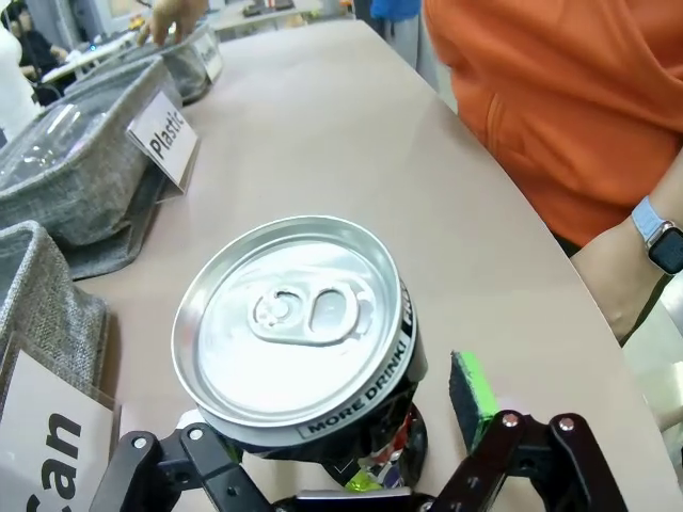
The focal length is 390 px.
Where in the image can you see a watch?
(660, 240)

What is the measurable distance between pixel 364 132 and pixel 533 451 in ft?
1.175

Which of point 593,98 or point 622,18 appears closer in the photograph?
point 622,18

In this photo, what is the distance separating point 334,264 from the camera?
9.0 centimetres

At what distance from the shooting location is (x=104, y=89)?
416mm

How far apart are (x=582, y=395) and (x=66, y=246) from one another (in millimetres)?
386

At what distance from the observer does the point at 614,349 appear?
190 mm

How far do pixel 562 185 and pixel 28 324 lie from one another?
0.384 m

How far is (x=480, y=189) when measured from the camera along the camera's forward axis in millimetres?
305

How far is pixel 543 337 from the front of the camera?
0.205 metres

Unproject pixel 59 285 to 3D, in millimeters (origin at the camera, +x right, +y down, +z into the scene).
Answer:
(-167, 13, 185)

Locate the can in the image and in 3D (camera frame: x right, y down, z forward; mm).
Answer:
[294, 319], at (-10, 12, 82)

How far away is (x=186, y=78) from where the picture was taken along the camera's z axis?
0.495m

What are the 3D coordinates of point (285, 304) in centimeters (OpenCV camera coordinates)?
(-1.3, 0.9, 8.5)

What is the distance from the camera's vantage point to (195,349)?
85 millimetres

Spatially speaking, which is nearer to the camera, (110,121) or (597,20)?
(597,20)

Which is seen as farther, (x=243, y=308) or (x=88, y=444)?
(x=88, y=444)

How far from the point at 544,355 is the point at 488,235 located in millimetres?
103

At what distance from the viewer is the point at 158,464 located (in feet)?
0.285
